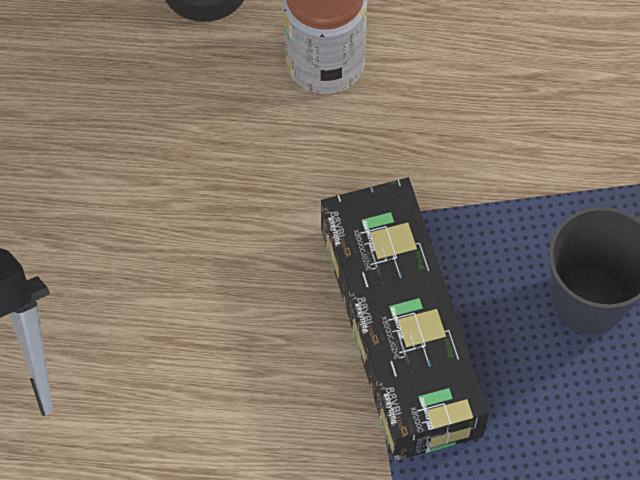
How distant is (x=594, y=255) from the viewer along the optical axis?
1.474 metres

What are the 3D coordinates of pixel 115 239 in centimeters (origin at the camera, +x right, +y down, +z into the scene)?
(-17.5, 0.0, 151.3)

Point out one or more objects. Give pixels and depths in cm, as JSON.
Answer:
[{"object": "box", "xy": [403, 319], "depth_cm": 141.3}]

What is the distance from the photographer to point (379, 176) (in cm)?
153.6

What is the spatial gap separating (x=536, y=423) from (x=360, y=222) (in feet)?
0.714

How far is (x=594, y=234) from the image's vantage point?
1447mm

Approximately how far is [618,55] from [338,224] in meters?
0.325

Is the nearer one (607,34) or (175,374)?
(175,374)

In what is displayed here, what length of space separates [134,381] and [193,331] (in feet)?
0.212

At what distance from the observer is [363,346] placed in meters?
1.427

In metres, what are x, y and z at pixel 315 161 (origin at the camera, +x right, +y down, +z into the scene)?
(-0.004, -0.068, 1.542)

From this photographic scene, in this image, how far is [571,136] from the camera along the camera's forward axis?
5.087ft

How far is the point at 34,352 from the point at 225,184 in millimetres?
425

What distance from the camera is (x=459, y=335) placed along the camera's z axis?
55.39 inches

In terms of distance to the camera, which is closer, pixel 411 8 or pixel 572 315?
pixel 572 315

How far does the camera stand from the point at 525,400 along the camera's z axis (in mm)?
1448

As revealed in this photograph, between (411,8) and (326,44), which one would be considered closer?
(326,44)

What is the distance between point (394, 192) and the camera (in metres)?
1.459
